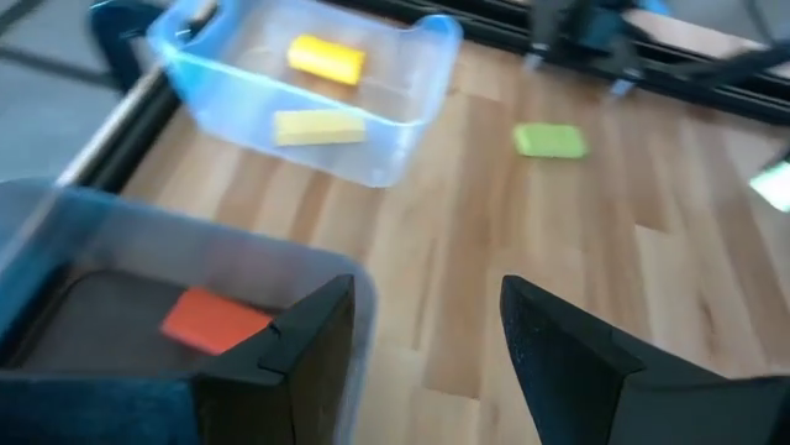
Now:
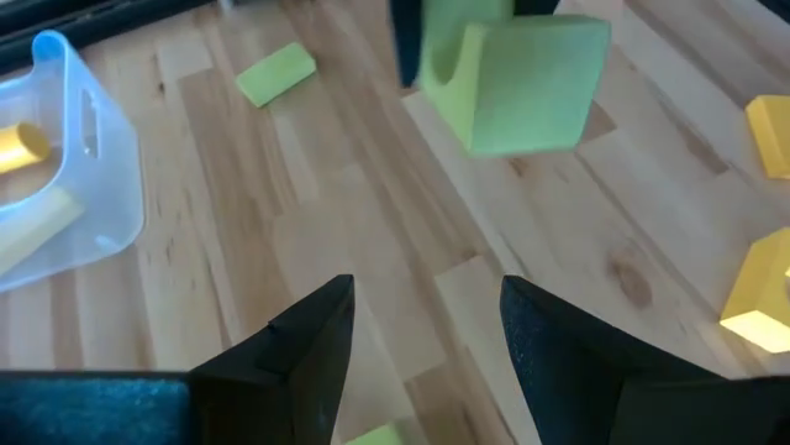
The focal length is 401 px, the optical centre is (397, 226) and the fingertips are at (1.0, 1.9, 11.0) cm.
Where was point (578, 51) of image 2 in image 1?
out of view
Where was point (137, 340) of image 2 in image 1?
[358, 250]
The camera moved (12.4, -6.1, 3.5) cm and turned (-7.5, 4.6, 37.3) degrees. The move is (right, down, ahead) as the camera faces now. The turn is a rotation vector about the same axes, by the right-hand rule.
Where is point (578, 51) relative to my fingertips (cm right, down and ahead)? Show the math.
Match in image 1: out of view, so can't triangulate
Estimated depth ≈ 9.0 cm
Right of the camera = (x - centre x) · depth / focal length = (578 - 397) · 9.0 / 401 = 4.1 cm
Down from the camera = (y - centre y) · depth / focal length = (51 - 226) · 9.0 / 401 = -3.9 cm
From the fingertips = (right, down, depth) - fingertips = (4.1, -3.9, 9.0) - (1.0, 1.9, 11.0) = (3.1, -5.8, -2.0) cm
If I closed now, would that point be between the fingertips? no
